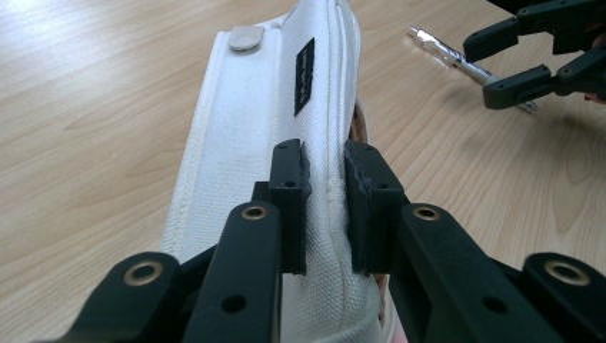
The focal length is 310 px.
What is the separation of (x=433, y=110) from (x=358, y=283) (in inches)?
8.76

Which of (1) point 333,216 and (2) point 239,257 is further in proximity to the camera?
(1) point 333,216

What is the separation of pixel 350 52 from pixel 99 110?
173 mm

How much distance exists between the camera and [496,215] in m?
0.22

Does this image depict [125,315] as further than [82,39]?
No

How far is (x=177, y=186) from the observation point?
0.601ft

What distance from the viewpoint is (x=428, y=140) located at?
0.817ft

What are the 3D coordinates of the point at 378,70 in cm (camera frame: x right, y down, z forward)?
(6.9, -9.4, 28.7)

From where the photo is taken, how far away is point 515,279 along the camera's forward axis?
6.3 cm

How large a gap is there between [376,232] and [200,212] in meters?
0.12

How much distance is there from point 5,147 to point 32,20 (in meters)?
0.13

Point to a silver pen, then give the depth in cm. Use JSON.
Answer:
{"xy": [456, 63], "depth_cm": 30.9}

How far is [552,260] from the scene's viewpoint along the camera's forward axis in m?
0.06

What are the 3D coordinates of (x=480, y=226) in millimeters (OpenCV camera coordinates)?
(123, 38, 213)

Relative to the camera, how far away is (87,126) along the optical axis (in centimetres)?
20.2

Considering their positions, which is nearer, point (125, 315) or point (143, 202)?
point (125, 315)

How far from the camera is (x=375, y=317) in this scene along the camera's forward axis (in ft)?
0.30

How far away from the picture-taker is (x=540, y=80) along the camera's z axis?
211mm
